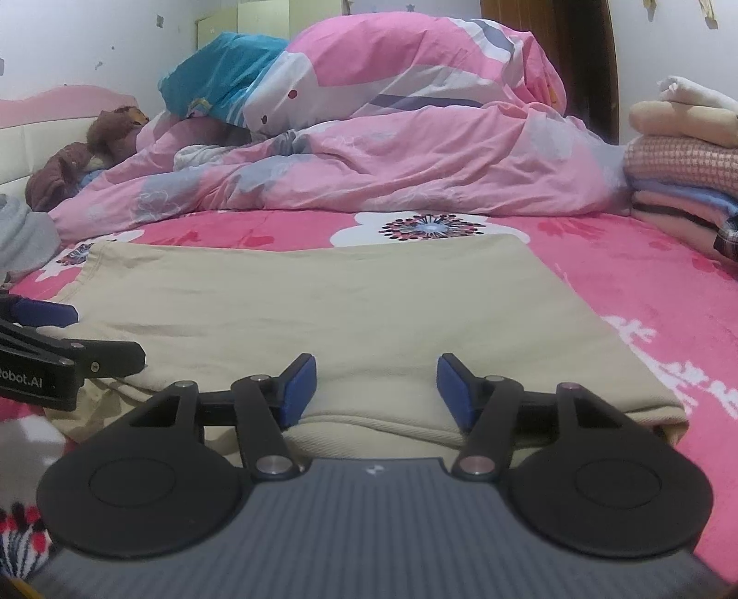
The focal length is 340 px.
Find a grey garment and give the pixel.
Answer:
(23,240)

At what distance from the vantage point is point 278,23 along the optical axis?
1692 mm

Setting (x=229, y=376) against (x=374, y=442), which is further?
(x=229, y=376)

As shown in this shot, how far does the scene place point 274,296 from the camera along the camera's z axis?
211 mm

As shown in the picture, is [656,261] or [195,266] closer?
[195,266]

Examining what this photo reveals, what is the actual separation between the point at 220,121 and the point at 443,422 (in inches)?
38.58

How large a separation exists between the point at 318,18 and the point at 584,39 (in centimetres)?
178.1

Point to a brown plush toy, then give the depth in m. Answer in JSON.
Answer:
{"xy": [92, 148], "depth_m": 0.821}

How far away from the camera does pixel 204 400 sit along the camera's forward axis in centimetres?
8.3

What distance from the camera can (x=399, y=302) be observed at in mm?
199

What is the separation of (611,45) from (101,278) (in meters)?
2.40

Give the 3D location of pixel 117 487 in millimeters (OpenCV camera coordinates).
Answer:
(-46, 36, 40)

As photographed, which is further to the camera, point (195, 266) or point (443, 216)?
point (443, 216)

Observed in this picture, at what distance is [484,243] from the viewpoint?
0.870ft

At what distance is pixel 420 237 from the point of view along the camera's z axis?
0.41 metres

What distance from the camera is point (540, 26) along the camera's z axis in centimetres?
180.5

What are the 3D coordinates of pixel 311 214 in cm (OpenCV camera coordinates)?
(-10.3, -11.2, 53.9)

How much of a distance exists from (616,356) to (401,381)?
3.85 inches

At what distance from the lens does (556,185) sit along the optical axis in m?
0.49
